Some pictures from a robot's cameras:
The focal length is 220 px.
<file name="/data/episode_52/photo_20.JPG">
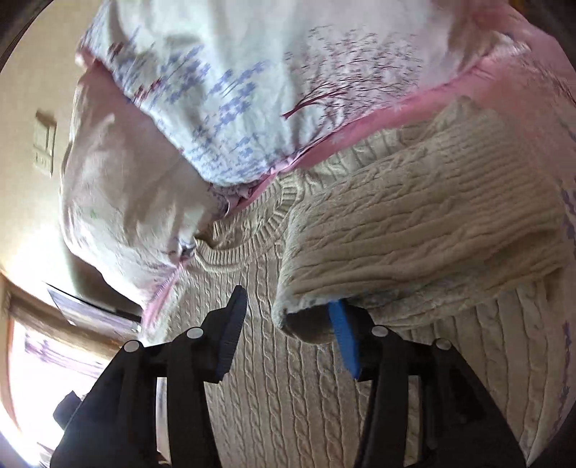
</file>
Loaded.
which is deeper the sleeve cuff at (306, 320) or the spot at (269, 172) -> The spot at (269, 172).
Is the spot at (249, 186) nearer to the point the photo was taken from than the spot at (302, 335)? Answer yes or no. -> No.
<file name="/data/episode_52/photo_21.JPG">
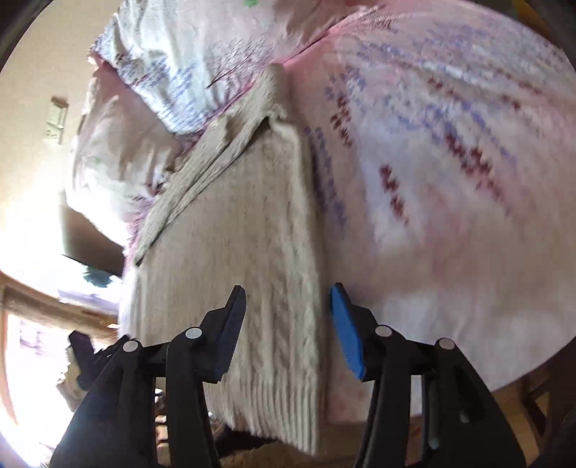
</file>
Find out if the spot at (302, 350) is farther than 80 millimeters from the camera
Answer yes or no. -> Yes.
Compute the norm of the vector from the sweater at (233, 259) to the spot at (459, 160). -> 200 millimeters.
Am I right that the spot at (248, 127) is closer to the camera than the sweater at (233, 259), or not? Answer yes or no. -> No.
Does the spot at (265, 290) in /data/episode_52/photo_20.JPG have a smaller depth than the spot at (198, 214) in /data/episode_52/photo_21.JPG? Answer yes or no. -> Yes.
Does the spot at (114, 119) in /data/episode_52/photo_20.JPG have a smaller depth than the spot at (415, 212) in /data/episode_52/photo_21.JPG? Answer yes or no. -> No.
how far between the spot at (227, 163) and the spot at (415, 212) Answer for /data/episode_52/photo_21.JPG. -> 234 millimeters.
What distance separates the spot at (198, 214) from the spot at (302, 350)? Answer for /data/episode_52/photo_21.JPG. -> 231 millimeters.
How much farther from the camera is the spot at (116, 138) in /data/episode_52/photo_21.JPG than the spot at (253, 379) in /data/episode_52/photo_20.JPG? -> 209 millimeters.
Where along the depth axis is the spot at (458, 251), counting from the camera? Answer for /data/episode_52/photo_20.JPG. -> 66 millimeters.
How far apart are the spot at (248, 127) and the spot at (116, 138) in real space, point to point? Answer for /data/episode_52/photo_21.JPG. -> 349 millimeters.
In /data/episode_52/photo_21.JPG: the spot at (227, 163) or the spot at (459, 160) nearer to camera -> The spot at (459, 160).
